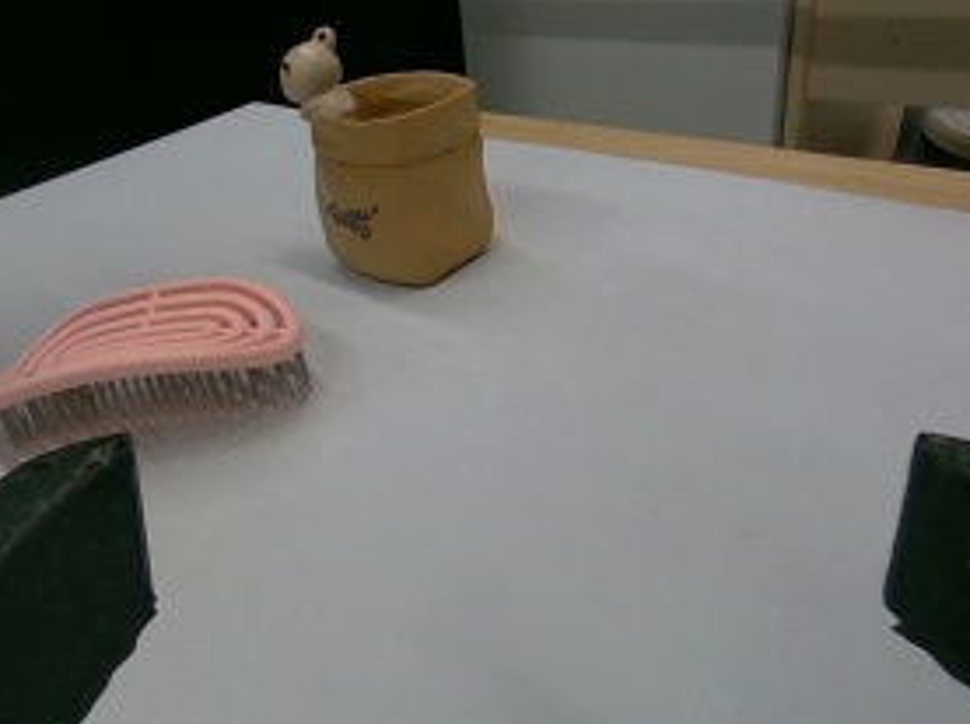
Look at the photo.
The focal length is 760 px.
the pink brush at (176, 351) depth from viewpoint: 0.267 meters.
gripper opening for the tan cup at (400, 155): 0.076 meters.
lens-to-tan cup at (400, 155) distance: 0.310 meters.
